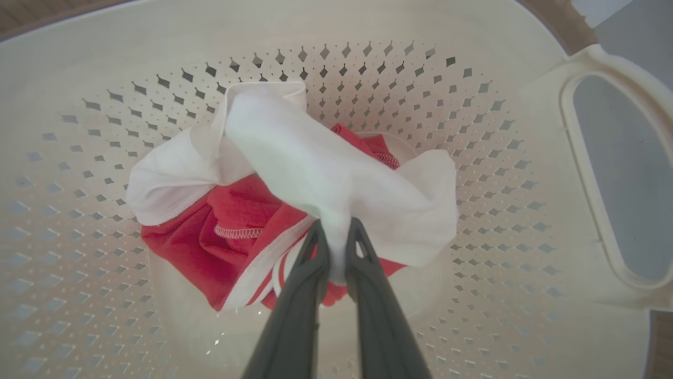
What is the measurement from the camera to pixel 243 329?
0.738 feet

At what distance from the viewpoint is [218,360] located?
0.217 m

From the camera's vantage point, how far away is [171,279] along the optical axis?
22.1 cm

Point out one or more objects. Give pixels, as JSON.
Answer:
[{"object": "clothes", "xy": [236, 210]}, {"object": "basket", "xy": [500, 158]}]

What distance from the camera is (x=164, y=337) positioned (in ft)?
0.703

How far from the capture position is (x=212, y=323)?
0.224m

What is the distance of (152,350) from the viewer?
0.673ft

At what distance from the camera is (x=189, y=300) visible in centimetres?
22.3

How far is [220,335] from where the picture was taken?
0.223 meters
